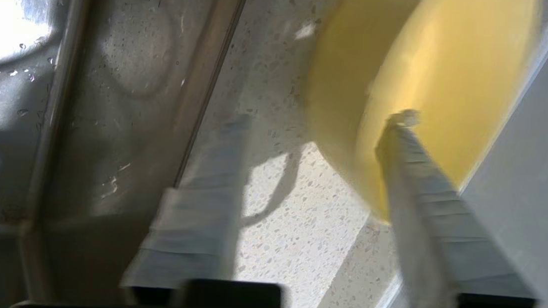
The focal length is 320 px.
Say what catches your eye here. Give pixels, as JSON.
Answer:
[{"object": "yellow bowl", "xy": [439, 70]}, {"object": "desk", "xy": [284, 219]}]

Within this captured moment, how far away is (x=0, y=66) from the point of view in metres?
0.26

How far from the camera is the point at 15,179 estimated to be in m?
0.29

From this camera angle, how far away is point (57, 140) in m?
0.29

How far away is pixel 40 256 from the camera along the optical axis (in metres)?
0.30

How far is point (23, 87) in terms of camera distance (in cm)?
26.7

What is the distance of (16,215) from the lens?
0.31 metres

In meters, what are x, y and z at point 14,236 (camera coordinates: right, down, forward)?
(-0.244, 0.078, 0.310)

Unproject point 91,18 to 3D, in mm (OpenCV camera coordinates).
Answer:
(-148, -111, 264)

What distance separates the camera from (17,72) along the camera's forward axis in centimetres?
26.1

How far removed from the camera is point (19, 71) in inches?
10.28
